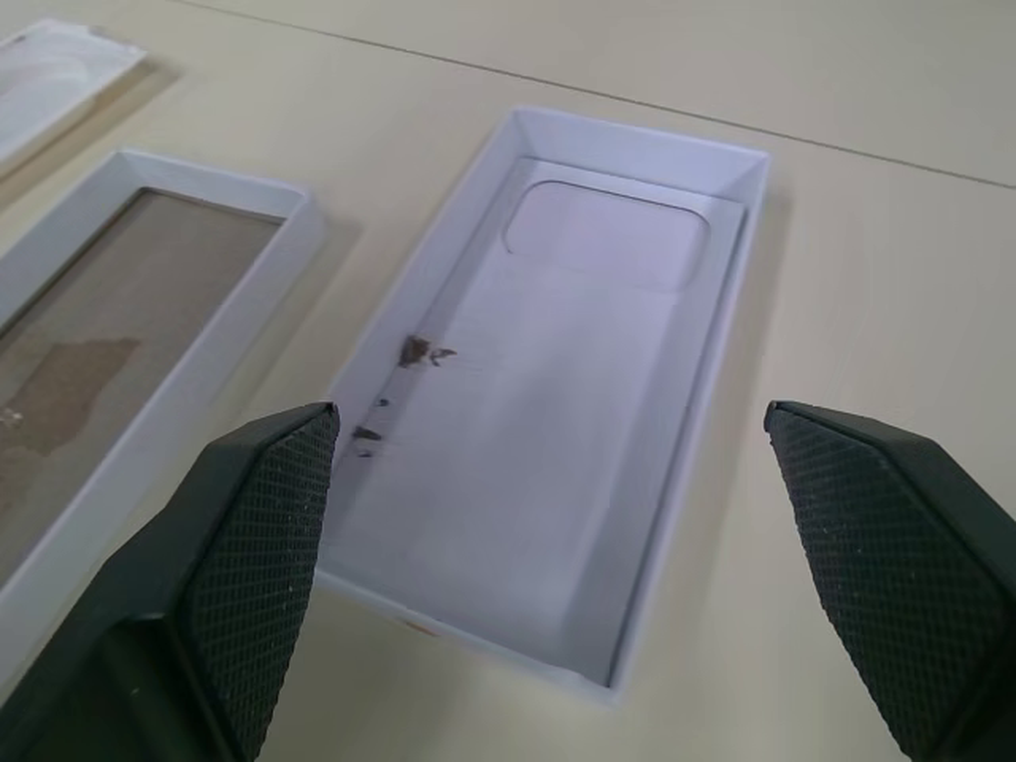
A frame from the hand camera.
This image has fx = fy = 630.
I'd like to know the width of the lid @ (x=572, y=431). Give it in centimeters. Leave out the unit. 11.3
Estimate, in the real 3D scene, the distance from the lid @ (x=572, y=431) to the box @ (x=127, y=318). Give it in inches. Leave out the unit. 7.3
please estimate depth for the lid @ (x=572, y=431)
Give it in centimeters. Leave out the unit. 20.8
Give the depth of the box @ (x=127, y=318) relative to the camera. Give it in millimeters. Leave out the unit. 254
